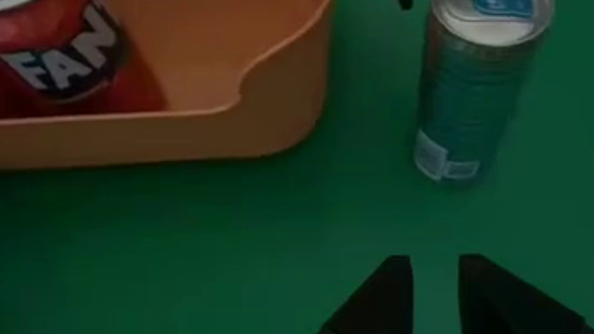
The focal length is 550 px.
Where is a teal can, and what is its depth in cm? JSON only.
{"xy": [494, 2], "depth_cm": 23.4}
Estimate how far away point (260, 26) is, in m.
0.392
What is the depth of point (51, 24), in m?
0.252
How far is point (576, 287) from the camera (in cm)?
31.6
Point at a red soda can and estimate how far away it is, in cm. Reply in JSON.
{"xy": [34, 15], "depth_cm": 24.6}
